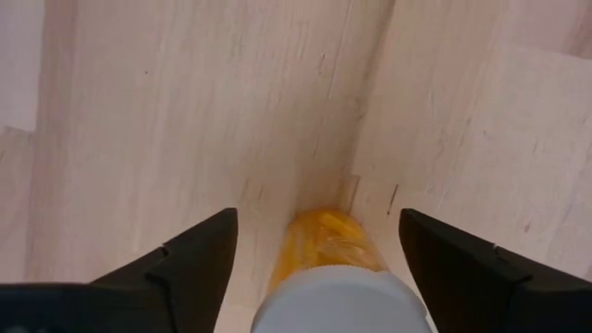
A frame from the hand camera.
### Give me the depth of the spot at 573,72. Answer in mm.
118 millimetres.

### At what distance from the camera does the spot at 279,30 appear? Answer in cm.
12.1 centimetres.

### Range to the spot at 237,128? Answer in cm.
12.9 centimetres.

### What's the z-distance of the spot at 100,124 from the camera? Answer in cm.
13.1 centimetres.

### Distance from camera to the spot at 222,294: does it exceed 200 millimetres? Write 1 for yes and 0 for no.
0

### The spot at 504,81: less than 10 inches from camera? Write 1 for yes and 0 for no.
1

